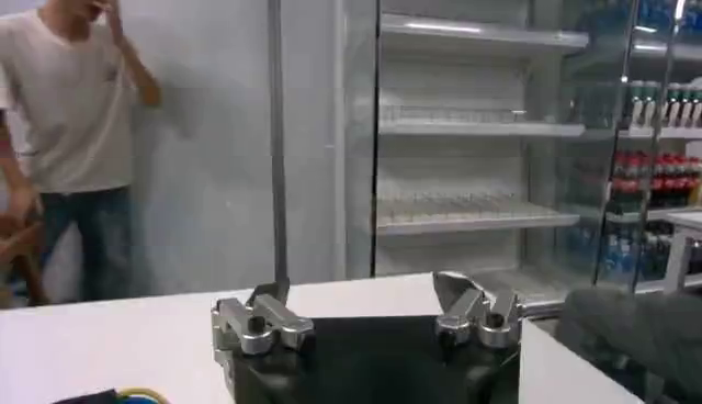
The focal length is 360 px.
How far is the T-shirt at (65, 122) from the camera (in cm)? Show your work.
True span ≈ 56.7 cm
Edges: (63, 39), (68, 192)
Span in the image = √((68 − 63)² + (192 − 39)²) = 153 px
Distance from the camera = focal length × true span ÷ span in the image = 360 × 56.7 ÷ 153 = 133.4 cm
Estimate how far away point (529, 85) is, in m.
1.839
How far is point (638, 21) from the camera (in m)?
1.467
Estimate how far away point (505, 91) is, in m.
1.818
